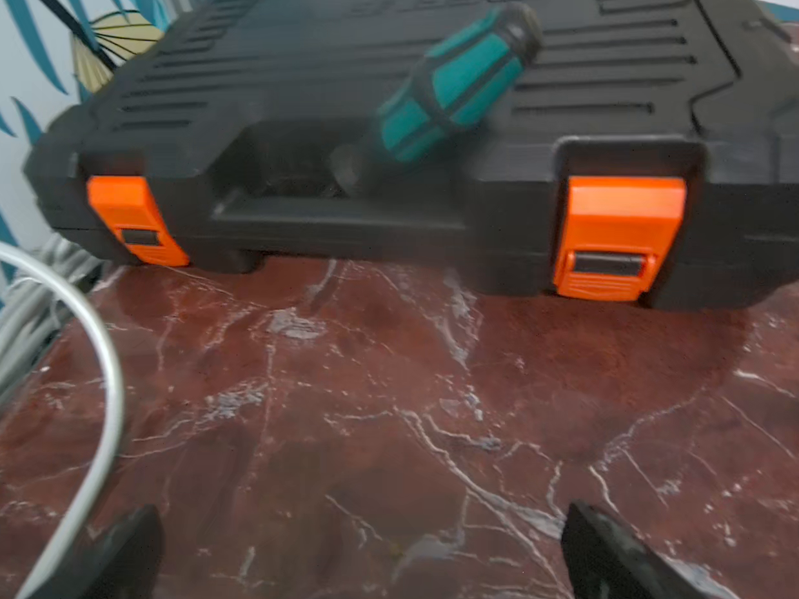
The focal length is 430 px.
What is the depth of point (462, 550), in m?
0.148
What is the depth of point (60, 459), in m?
0.196
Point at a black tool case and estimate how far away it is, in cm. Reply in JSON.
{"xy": [313, 29], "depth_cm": 26.7}
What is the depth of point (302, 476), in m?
0.173
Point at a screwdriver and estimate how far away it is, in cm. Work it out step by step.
Location: (454, 88)
Endpoints: (410, 73), (469, 129)
Apparent size = √((469 - 410)² + (129 - 73)²) = 81 px
Real size ≈ 2.9 cm
Depth = focal length · real size / apparent size = 430 · 2.9 / 81 = 15.4 cm
